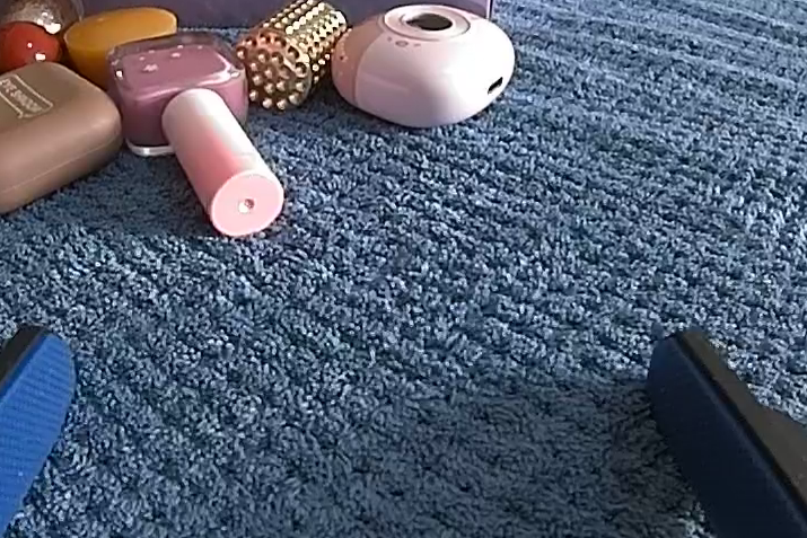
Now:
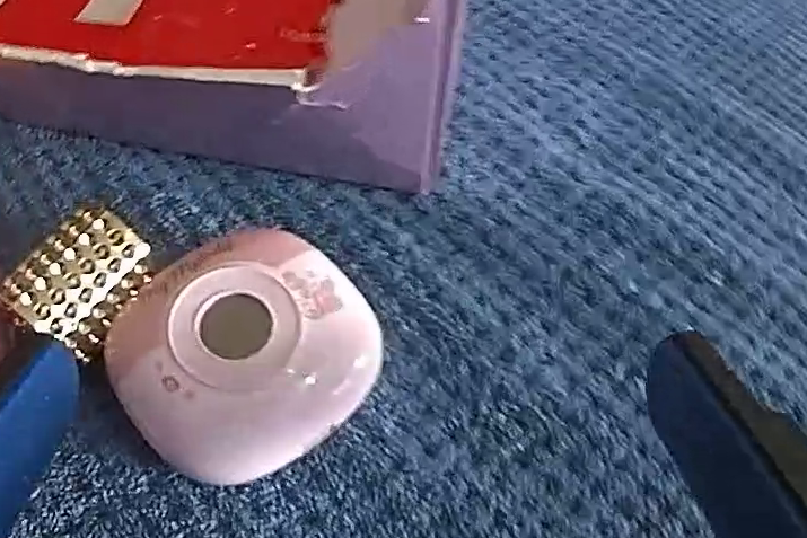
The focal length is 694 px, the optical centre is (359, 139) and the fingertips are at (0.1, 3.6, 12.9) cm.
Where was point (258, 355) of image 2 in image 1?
[450, 29]
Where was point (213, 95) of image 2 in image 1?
out of view
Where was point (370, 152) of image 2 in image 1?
out of view
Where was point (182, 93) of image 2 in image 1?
out of view
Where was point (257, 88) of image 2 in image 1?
out of view
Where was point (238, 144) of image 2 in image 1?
out of view
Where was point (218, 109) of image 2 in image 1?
out of view
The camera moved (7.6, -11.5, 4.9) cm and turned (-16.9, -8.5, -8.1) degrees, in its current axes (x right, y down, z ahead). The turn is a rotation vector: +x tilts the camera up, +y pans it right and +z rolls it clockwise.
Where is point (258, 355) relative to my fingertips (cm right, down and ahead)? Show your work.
In image 1: (450, 29)
Lens distortion: small
Without the rotation = (450, 29) rotated by (16.9, 8.5, 8.1) degrees = (605, -181)
Shift in y = -181 − 355 = -536 px
Pixels from centre = -181 − 139 = -320 px
Depth = (focal length × move down − pixels from centre × move ahead) / shift = (694 × (-11.5) − (-320) × 4.9) / (-536) = (-7981 − (-1568)) / (-536) = -6413 / (-536) = 12.0 cm
Right of the camera ≈ -1.8 cm
Down from the camera ≈ 3.9 cm
Offset = (right, down, depth) − fingertips = (-1.8, 3.9, 12.0) − (0.1, 3.6, 12.9) = (-1.9, 0.3, -0.9) cm
Between the fingers? yes
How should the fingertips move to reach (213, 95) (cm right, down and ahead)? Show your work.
In image 1: out of view, so can't triangulate
Estimated depth ≈ 14.6 cm
Right of the camera = (x − centre x) × depth / focal length = (213 − 359) × 14.6 / 694 = -3.1 cm
Down from the camera = (y − centre y) × depth / focal length = (95 − 139) × 14.6 / 694 = -0.9 cm
Offset = (right, down, depth) − fingertips = (-3.1, -0.9, 14.6) − (0.1, 3.6, 12.9) = (-3.2, -4.5, 1.7) cm
Between the fingers? no
